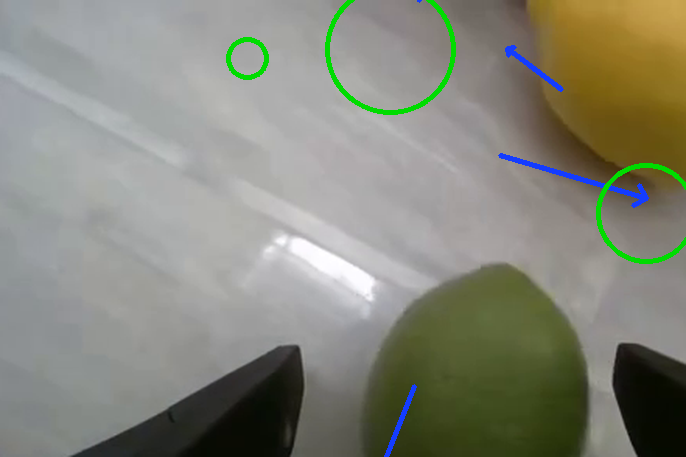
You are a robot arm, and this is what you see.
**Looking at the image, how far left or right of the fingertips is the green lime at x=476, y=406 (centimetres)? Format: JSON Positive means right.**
{"right_cm": 0.3}

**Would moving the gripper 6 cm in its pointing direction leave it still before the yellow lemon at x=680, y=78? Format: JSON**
{"result": false}

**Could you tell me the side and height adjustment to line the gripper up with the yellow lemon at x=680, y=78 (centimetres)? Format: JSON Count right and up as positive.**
{"right_cm": 5.3, "up_cm": 5.9}

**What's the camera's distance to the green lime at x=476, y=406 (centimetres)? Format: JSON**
{"result_cm": 10.0}

